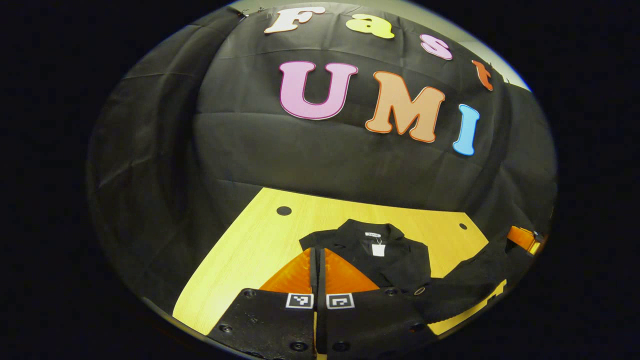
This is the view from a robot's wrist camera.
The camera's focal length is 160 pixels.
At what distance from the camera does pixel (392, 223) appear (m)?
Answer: It's roughly 0.514m from the lens.
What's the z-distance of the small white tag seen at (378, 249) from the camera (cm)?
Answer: The small white tag seen at (378, 249) sits about 35.6cm away.
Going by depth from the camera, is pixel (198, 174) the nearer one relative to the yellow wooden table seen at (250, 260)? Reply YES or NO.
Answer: NO
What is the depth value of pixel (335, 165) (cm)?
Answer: I'd estimate 61.7cm.
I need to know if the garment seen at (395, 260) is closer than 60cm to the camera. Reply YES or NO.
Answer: YES
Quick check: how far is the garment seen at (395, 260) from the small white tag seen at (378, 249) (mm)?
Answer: About 60mm, straight-line.
